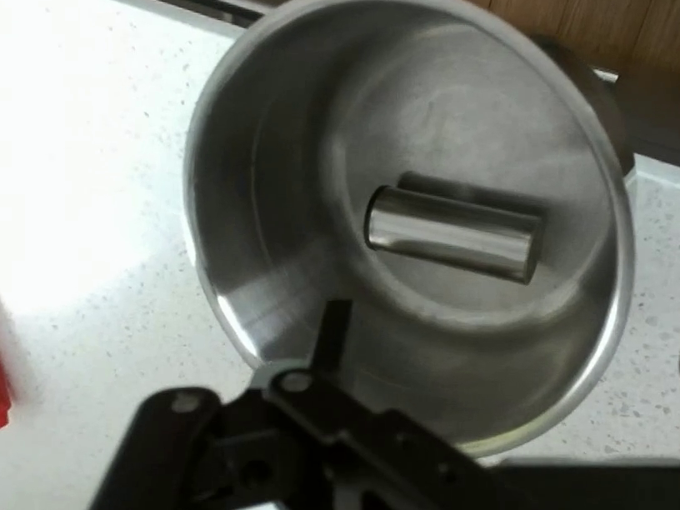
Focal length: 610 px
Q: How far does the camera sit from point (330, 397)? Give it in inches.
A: Approximately 4.4 in.
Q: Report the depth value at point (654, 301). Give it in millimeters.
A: Approximately 268 mm.
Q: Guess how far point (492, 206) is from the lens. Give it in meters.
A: Approximately 0.294 m.
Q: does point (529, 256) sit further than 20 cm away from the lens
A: Yes.
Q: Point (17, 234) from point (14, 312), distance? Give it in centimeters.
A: Approximately 7.5 cm.
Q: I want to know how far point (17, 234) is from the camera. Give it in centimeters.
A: Approximately 48.6 cm.
